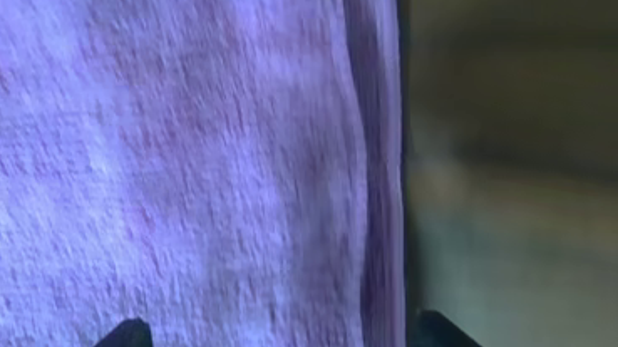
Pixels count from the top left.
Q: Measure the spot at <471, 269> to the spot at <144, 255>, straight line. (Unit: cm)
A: Somewhere around 8.2 centimetres.
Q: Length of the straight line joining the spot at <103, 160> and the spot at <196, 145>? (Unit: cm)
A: Straight line: 2.7 centimetres.
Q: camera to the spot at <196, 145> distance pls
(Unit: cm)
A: 13.3 centimetres, roughly.
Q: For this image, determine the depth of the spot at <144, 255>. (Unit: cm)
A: 14.2 centimetres or so.
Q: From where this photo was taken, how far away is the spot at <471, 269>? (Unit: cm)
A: Depth: 13.0 centimetres.
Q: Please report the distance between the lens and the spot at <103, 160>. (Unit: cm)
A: About 13.9 centimetres.
